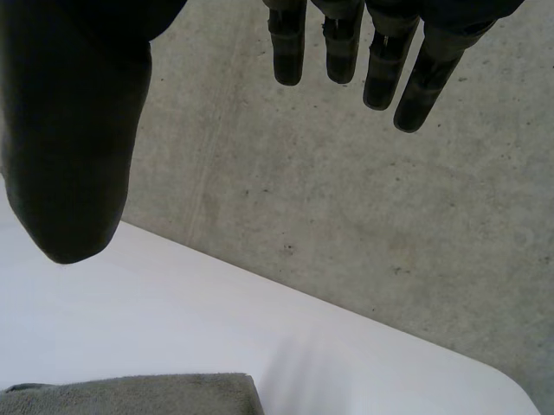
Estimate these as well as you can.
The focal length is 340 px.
| pixel column 466, row 55 depth from viewpoint | 54.0 cm |
| pixel column 532, row 174 depth from viewpoint | 53.8 cm |
| pixel column 344, row 240 depth from viewpoint | 63.3 cm |
| pixel column 453, row 92 depth from viewpoint | 55.3 cm |
| pixel column 252, row 219 depth from viewpoint | 67.5 cm |
| pixel column 235, row 234 depth from viewpoint | 68.9 cm |
